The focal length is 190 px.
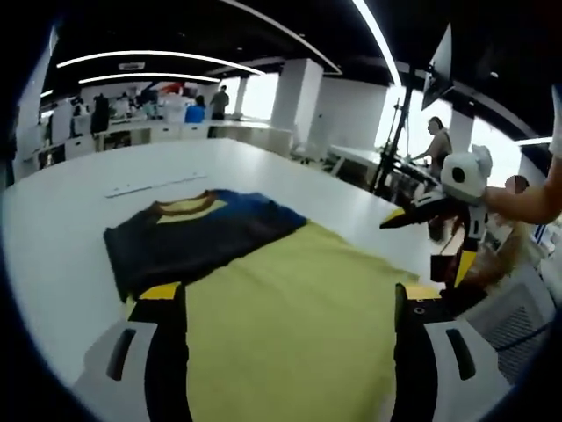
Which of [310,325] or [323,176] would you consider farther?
[323,176]

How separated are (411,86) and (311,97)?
3834 millimetres

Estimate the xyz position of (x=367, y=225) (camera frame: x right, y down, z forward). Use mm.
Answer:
(182, 41, 407)

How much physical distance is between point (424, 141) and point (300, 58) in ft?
10.847

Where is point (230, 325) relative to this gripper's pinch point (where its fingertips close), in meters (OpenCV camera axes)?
(-0.056, 0.066, 0.027)

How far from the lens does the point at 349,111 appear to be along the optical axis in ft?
13.236

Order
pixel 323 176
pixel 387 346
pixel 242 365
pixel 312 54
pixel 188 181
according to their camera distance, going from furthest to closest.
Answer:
1. pixel 312 54
2. pixel 323 176
3. pixel 188 181
4. pixel 387 346
5. pixel 242 365

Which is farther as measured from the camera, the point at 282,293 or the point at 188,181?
the point at 188,181

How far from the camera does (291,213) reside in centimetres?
36.1

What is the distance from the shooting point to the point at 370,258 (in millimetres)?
294

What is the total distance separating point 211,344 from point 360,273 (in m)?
0.224

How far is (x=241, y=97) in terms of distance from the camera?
16.913ft

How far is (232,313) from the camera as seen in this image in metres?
0.165

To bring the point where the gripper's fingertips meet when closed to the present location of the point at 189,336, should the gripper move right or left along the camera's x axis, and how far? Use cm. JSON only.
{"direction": "left", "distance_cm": 9.2}

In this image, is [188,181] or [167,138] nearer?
[188,181]

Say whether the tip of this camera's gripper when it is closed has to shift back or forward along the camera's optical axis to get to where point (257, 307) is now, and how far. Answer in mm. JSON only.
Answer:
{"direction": "forward", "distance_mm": 56}

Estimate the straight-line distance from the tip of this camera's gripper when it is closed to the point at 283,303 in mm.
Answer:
88

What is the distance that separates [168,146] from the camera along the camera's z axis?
2.305ft

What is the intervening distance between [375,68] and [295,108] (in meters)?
2.223

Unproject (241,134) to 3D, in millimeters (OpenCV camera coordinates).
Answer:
(-782, -1213, 2845)

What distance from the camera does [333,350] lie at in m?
0.143

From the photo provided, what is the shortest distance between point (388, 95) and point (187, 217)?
4.847 m

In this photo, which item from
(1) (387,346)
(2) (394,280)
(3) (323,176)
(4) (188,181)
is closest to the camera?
(1) (387,346)

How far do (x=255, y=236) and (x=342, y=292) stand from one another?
0.151 meters

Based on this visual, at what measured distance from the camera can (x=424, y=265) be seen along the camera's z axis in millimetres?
297

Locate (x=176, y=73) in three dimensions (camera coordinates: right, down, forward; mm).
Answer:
(-3696, -4410, 4084)

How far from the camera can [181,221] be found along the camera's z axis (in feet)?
0.865
